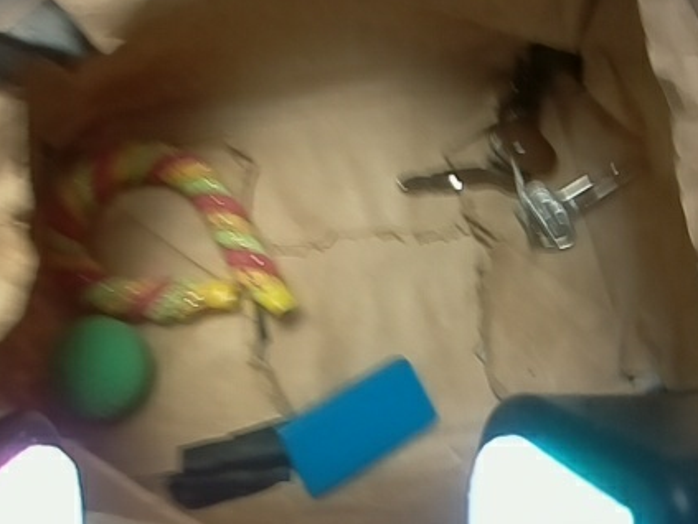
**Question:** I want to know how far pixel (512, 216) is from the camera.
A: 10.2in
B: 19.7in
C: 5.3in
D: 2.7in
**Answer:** A

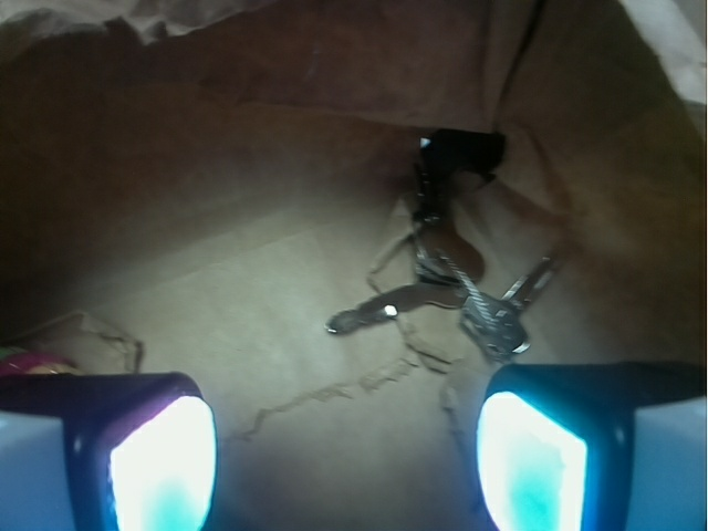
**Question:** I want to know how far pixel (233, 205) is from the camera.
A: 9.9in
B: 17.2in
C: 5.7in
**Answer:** C

